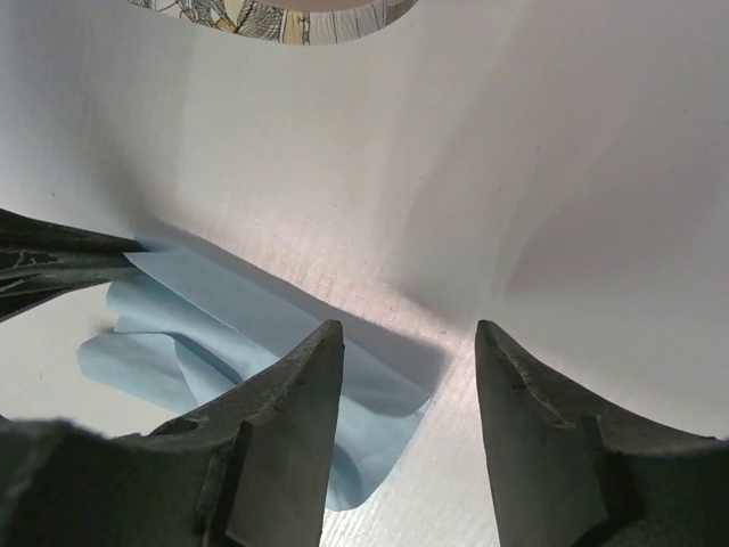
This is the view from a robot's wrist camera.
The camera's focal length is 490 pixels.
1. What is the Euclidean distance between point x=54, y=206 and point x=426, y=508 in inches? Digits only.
8.0
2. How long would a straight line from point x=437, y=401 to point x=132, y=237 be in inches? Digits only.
5.6
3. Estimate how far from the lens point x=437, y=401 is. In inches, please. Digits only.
6.8
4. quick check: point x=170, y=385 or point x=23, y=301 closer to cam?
point x=23, y=301
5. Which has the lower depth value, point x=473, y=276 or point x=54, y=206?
point x=473, y=276
